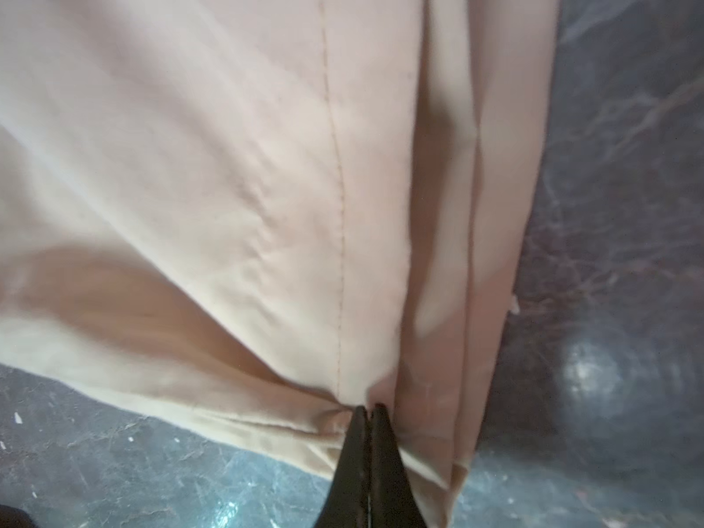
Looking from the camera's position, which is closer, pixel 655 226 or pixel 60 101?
pixel 655 226

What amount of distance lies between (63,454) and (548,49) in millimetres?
322

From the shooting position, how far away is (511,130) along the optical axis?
0.236 feet

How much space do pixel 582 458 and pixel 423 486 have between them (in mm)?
47

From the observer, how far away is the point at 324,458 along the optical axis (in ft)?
0.362

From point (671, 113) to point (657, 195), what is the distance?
0.054 ft

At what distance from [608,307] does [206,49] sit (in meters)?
0.124

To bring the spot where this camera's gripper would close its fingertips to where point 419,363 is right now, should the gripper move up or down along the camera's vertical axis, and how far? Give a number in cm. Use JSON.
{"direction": "up", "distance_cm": 2.0}

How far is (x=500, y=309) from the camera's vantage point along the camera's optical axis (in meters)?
0.082

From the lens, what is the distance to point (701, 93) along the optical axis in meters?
0.058

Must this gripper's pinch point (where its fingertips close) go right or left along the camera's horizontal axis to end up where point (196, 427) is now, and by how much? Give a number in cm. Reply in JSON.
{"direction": "left", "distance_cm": 6.8}

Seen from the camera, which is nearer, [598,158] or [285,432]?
[598,158]

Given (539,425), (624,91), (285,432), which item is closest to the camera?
(624,91)

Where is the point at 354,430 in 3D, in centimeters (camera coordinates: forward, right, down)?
(8.2, 0.1, 4.3)

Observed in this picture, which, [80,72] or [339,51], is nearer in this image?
[339,51]

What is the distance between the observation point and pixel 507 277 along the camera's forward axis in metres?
0.080

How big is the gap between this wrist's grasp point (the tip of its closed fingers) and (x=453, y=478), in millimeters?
35

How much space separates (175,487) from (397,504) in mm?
159

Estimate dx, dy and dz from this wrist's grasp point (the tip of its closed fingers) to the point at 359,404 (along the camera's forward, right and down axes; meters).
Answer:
(0.003, 0.000, -0.005)

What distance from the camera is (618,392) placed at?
7.5 cm

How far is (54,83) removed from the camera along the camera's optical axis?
9.8cm

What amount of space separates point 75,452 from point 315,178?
24.5cm

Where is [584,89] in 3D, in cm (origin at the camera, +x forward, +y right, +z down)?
(6.6, 5.4, -3.8)

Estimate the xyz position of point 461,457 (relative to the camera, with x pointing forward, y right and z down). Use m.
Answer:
(0.094, 0.035, 0.058)

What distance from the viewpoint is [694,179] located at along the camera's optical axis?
61 mm

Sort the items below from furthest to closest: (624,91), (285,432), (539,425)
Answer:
(285,432), (539,425), (624,91)

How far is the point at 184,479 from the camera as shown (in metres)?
0.159
